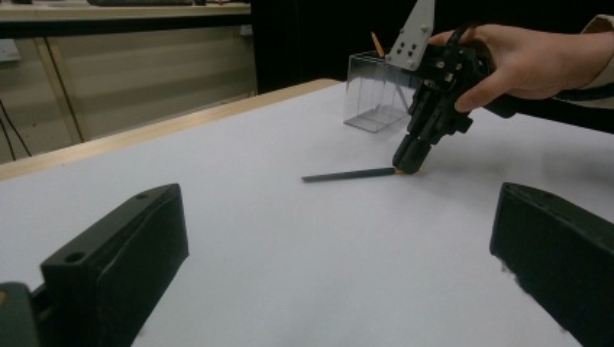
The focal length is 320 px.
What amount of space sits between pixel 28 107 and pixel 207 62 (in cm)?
80.5

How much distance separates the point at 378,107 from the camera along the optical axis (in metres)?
0.446

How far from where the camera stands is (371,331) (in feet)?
0.641

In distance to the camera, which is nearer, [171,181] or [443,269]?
[443,269]

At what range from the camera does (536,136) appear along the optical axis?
1.564 ft

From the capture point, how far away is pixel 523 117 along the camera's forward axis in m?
0.544

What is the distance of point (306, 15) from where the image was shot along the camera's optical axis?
4.630ft

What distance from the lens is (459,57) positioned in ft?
0.977

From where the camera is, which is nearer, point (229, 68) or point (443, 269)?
point (443, 269)

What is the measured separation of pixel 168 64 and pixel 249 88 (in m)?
0.561

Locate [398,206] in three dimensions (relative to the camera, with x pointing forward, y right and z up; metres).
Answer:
(0.310, 0.090, -0.032)

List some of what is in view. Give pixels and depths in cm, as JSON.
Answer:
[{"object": "pencil", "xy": [348, 174], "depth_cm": 35.3}]

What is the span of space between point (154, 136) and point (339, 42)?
3.474 ft

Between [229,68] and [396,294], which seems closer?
[396,294]

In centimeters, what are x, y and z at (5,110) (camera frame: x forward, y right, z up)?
(109.6, -106.0, 22.3)

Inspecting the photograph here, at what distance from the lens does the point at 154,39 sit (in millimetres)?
1417

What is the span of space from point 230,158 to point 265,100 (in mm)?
282

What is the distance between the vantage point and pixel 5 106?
1099 mm
